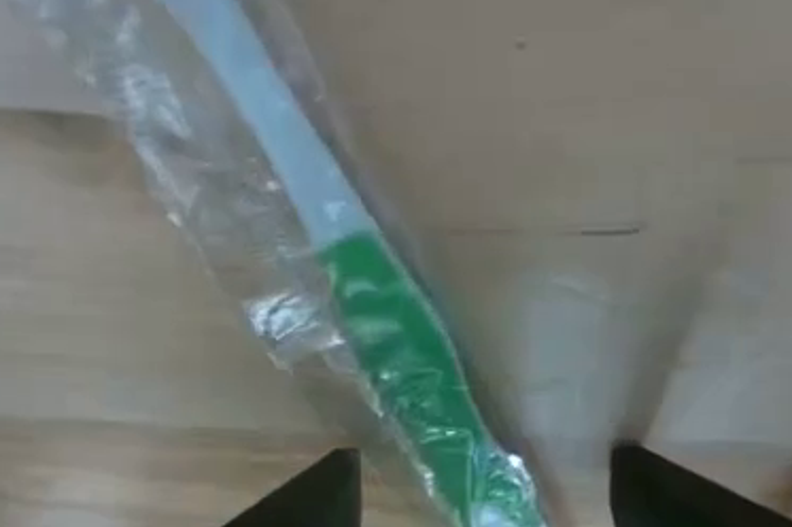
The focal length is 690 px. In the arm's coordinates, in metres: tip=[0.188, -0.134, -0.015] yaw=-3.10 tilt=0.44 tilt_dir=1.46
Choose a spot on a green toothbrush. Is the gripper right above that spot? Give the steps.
Green toothbrush: pixel (396, 366)
Where the gripper would land: (497, 470)
Gap right in the image: about -0.015 m
Gap up in the image: about 0.022 m
Image right, in the arm's axes = (cos(yaw), sin(yaw)) = (cos(-3.10), sin(-3.10)) = (-0.999, -0.042)
Image up, in the arm's axes = (-sin(yaw), cos(yaw)) = (0.042, -0.999)
Move = gap right * image right + gap up * image up = -0.015 * (-0.999, -0.042) + 0.022 * (0.042, -0.999) = (0.016, -0.021) m
Target = tip + move = (0.188, -0.134) + (0.016, -0.021) = (0.204, -0.155) m
Distance to move = sqrt(0.016^2 + (-0.021)^2) = 0.026 m
Lined up (within 0.02 m)? 0.026 >= 0.02, so no
